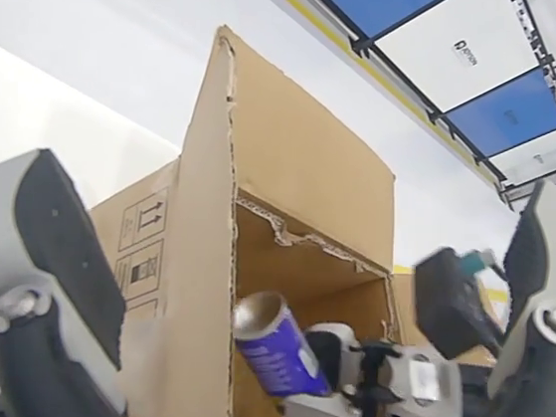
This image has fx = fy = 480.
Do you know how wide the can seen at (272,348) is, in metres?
0.04
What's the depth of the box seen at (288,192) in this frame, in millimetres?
409
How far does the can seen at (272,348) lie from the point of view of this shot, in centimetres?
32
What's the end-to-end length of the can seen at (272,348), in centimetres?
8
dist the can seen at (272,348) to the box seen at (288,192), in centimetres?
14
